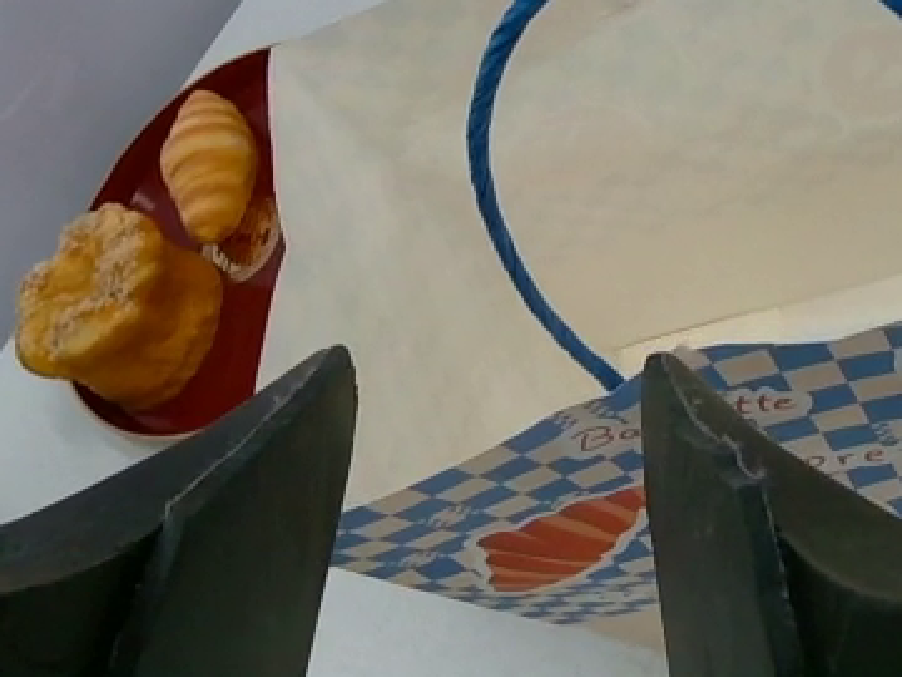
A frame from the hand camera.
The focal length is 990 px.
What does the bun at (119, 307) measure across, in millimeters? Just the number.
128
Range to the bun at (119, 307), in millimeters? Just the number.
600
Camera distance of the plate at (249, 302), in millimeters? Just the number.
659
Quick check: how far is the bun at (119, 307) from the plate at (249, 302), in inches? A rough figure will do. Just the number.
3
